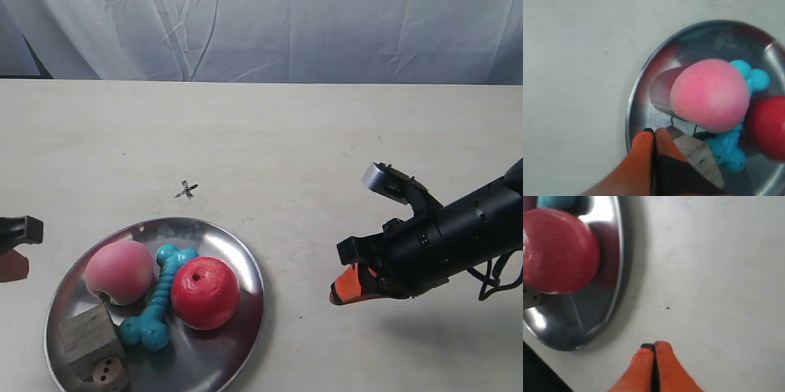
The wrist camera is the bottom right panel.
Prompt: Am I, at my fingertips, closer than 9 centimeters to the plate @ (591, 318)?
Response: Nope.

